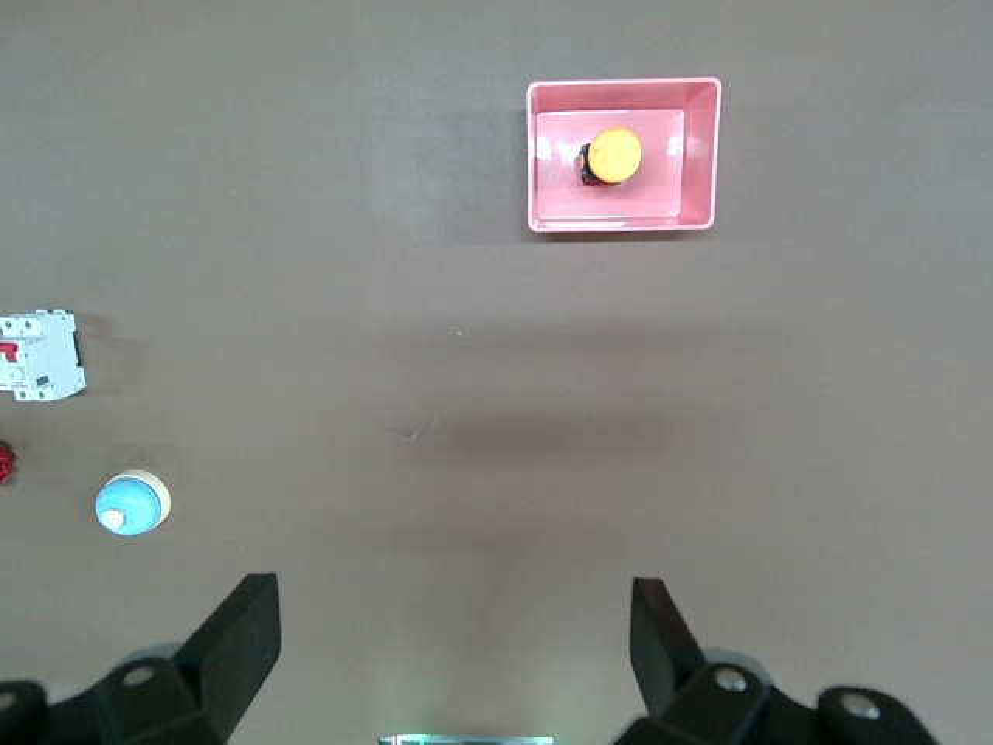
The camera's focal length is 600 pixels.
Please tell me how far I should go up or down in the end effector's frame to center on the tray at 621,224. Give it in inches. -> Up by 5.7 inches
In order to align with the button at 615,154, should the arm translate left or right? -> Right
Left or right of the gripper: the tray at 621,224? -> Right
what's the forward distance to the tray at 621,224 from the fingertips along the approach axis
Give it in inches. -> About 14.2 inches
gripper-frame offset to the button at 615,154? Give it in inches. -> Right by 3.9 inches, up by 7.4 inches and forward by 11.8 inches
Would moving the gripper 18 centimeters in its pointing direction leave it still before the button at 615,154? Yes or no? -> Yes
